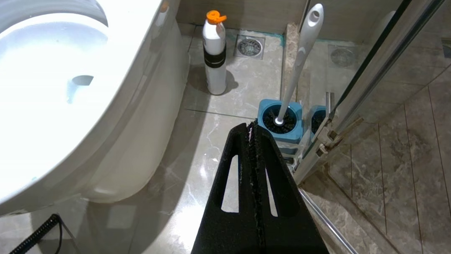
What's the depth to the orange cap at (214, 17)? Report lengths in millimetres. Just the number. 598
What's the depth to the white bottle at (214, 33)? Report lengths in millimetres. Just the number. 628
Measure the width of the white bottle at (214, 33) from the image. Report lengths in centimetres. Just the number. 5.4
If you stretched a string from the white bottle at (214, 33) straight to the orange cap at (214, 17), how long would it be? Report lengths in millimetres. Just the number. 40
